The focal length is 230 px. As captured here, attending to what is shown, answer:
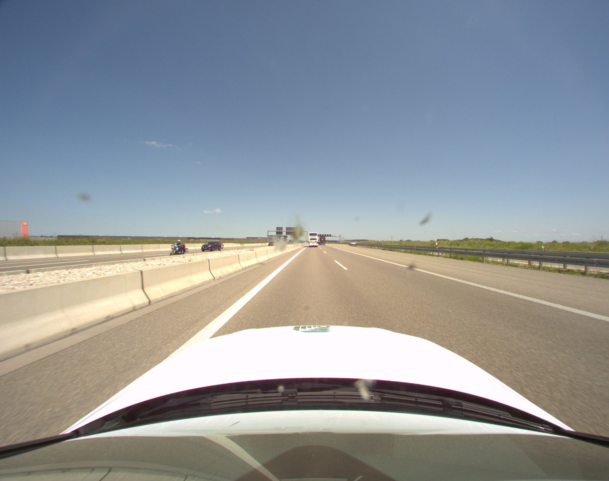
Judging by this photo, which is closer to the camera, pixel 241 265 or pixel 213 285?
pixel 213 285

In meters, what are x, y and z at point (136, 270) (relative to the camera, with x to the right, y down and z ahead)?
(-4.85, 0.86, 6.42)

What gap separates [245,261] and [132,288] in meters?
8.34

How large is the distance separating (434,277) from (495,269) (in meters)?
4.75

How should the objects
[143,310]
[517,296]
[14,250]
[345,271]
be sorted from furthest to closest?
[14,250] → [345,271] → [517,296] → [143,310]

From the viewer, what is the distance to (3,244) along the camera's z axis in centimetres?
2067

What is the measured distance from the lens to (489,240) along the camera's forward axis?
123 feet

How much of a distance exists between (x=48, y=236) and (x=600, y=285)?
138 feet

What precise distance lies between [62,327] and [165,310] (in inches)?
63.3

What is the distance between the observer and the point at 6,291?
12.0ft

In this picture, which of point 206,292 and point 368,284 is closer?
point 206,292

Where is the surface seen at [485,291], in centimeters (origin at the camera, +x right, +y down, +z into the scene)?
(511, 150, 659)

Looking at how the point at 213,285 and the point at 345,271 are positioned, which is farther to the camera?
the point at 345,271

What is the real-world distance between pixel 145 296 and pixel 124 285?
619 mm

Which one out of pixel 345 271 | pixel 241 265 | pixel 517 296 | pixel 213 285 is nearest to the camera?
pixel 517 296

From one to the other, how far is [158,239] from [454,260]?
45554 mm

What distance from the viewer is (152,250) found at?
3453cm

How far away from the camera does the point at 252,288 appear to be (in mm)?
7497

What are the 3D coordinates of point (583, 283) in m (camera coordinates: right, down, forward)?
(9.25, 1.47, 7.68)

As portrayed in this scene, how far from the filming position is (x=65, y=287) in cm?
395

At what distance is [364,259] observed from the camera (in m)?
18.2

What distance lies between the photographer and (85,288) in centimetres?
428

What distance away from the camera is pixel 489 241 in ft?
122
